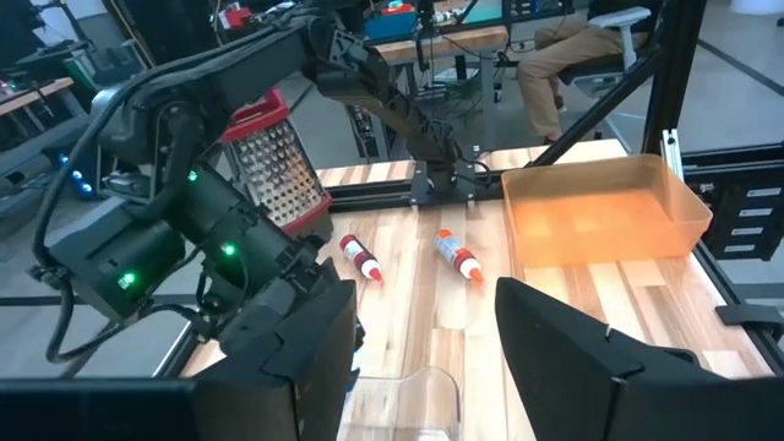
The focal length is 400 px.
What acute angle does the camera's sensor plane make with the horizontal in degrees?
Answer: 55 deg
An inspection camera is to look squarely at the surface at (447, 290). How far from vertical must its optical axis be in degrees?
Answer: 0 deg
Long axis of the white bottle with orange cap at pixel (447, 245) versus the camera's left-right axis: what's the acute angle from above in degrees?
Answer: 67 deg
